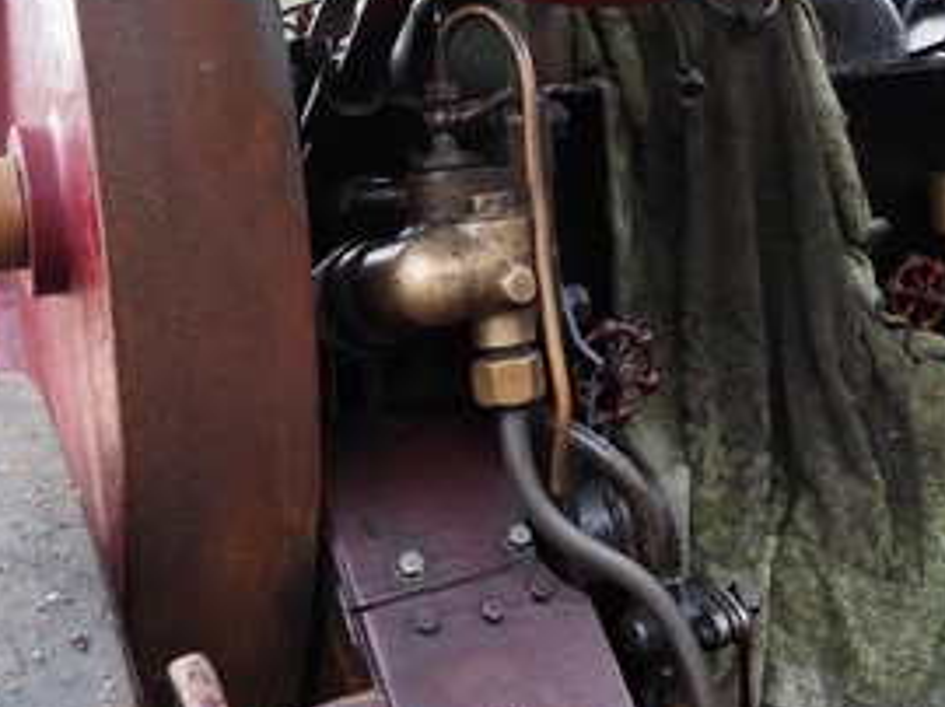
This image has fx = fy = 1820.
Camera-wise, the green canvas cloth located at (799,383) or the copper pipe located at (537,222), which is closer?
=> the copper pipe
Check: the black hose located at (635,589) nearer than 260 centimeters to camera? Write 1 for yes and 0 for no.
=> 1
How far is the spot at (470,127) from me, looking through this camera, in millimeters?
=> 1239 millimeters
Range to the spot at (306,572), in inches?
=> 46.6 inches
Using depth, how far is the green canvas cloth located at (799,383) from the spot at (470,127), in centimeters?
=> 56.2 centimeters
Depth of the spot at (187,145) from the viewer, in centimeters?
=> 112.1 centimeters
